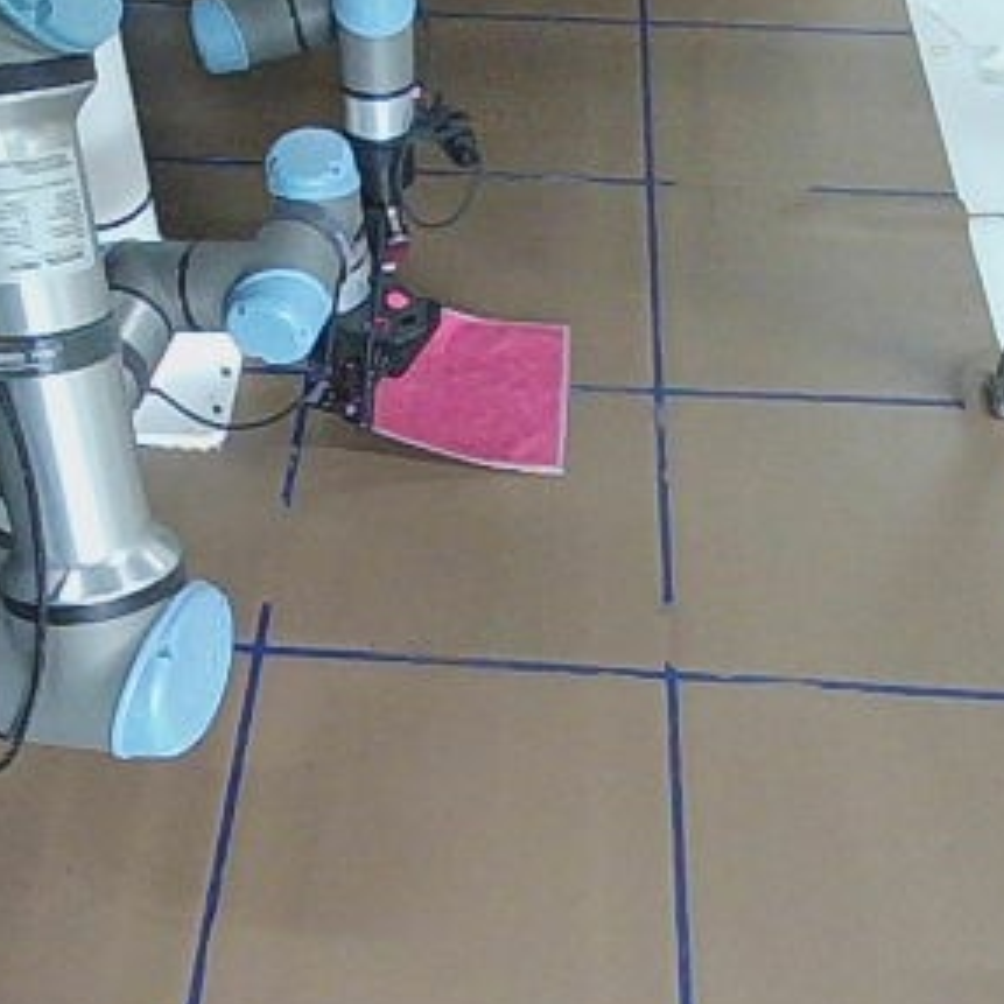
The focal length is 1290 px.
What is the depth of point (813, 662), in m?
1.243
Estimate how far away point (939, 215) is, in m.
1.645
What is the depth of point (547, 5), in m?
1.960
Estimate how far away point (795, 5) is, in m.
1.954
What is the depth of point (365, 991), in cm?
105.5
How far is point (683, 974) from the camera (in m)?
1.060
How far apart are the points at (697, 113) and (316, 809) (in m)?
1.205
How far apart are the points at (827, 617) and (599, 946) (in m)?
0.430
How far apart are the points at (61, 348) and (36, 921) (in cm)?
55.0
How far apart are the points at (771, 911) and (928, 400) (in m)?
0.687
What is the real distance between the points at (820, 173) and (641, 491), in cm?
64.6
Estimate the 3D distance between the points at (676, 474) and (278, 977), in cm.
69.8
